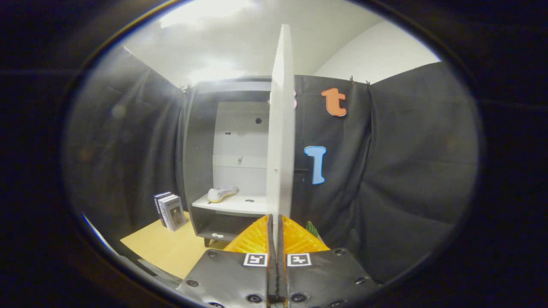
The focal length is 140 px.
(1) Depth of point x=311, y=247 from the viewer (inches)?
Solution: Approx. 3.2 in.
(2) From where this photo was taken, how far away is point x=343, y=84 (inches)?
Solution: Approx. 34.5 in.
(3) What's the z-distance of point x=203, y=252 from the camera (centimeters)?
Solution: Approx. 48.7 cm.
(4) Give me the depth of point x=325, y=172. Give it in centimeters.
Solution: Approx. 95.4 cm.
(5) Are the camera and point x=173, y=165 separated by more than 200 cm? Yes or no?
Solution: No.
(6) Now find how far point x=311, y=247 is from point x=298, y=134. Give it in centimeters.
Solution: Approx. 90.9 cm.
